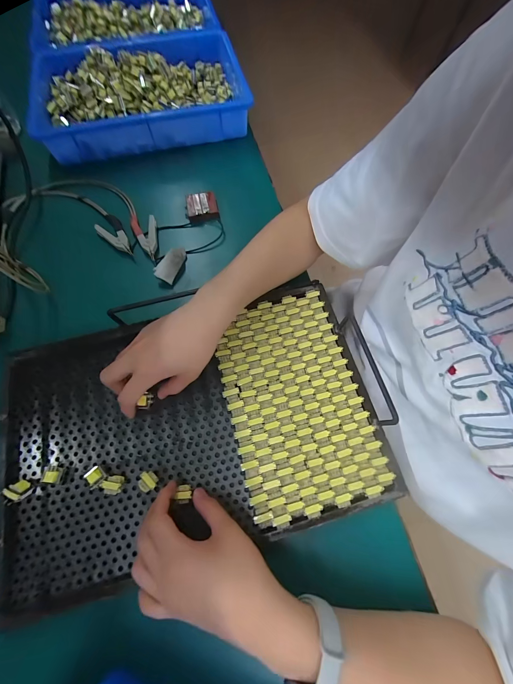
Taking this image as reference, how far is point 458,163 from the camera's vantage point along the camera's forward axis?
18.8 cm

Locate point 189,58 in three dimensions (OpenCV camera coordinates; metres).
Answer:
(-0.140, -0.594, 0.556)

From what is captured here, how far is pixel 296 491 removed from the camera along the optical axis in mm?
282

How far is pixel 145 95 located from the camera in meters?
0.496

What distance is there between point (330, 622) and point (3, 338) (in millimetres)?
473

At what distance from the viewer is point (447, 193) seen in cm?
20.3

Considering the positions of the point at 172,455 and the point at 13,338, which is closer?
the point at 172,455

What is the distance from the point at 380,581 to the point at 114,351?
397mm

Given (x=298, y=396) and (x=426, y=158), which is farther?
(x=298, y=396)

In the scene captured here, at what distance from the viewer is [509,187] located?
174mm

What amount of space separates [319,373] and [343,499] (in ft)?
0.448

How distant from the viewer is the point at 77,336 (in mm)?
343

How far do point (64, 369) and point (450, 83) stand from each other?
0.456 m

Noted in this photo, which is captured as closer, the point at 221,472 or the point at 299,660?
the point at 299,660

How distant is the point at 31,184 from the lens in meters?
0.428

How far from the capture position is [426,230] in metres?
0.232

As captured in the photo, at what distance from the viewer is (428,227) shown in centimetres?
22.9

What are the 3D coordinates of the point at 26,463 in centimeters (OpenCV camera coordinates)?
(-26.0, 13.7, 29.9)

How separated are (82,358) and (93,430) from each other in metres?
0.092

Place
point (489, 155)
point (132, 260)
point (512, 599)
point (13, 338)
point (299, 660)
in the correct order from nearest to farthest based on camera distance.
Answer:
point (489, 155)
point (299, 660)
point (512, 599)
point (13, 338)
point (132, 260)

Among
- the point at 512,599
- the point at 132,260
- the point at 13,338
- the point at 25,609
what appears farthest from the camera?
the point at 132,260

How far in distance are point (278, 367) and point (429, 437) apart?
0.192 m

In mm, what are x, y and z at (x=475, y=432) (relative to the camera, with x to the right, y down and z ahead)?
(184, 76, 222)
